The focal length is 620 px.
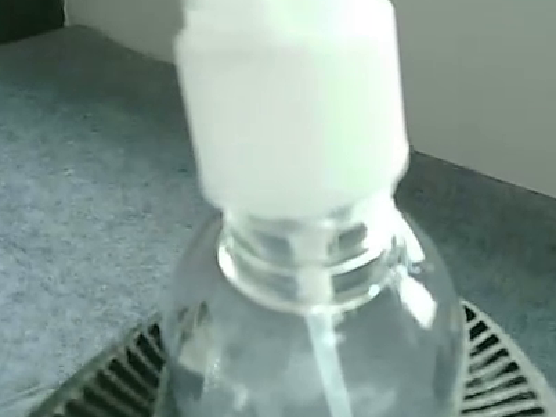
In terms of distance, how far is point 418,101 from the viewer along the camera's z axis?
0.61 m

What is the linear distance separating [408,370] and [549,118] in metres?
0.52

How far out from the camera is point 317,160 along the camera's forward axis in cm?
7.1

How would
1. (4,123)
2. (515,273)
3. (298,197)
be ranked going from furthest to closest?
(4,123) → (515,273) → (298,197)

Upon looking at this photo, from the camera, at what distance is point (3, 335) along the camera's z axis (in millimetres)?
344

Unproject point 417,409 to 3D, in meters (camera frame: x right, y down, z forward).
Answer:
(0.020, 0.029, 0.091)

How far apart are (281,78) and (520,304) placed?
0.37m

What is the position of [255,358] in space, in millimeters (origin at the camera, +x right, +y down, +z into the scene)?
(-3, 21, 87)

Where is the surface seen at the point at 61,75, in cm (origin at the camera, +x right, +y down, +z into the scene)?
(-22.2, -13.7, 63.8)

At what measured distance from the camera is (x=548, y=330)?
37.5 centimetres

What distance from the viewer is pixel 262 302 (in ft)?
0.28

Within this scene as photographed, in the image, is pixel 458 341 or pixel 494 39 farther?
pixel 494 39

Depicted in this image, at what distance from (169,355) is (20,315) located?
0.29 m

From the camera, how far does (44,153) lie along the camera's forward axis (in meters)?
0.51

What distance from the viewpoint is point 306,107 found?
0.224ft

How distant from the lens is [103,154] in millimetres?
519

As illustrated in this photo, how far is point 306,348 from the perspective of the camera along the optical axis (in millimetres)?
85

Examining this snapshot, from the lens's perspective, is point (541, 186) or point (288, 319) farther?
point (541, 186)

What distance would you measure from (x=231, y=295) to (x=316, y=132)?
0.03 m

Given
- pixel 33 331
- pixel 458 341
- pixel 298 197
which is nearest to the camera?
pixel 298 197

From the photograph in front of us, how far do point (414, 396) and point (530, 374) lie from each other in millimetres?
18

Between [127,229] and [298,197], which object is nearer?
[298,197]

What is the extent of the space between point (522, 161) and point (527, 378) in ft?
1.72
